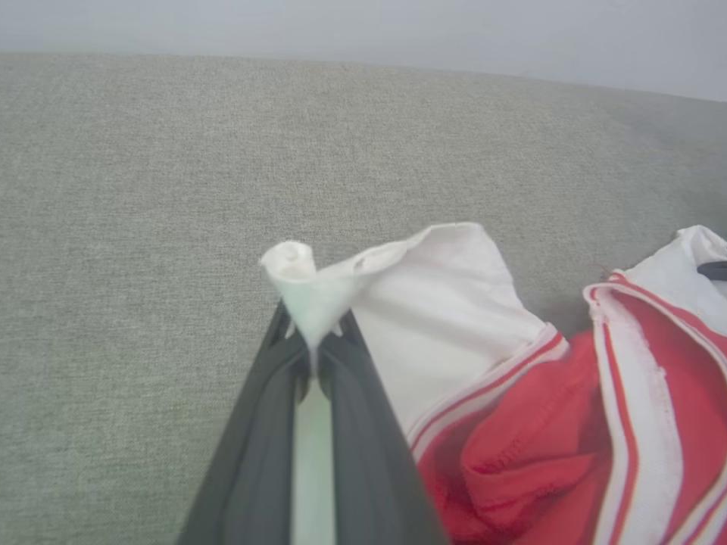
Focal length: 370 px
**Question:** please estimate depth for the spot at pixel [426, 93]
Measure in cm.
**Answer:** 30.8 cm

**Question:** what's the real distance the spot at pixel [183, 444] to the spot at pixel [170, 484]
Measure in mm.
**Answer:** 15 mm

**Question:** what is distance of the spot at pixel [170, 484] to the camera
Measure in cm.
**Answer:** 13.7 cm

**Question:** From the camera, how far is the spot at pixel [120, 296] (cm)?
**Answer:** 16.7 cm

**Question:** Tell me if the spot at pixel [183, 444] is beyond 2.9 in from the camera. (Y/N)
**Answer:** Y

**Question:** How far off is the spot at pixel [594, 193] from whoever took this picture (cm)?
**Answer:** 27.3 cm

